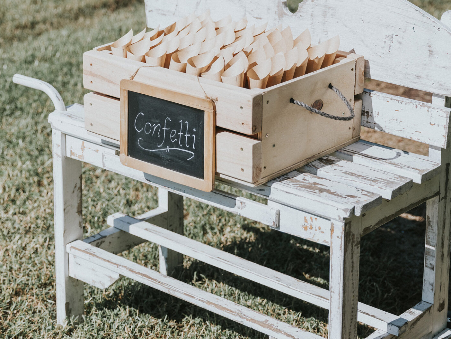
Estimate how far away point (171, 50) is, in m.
2.631
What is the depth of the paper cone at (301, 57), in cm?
245.5
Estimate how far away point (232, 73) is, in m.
2.352
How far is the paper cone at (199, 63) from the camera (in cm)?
247.5
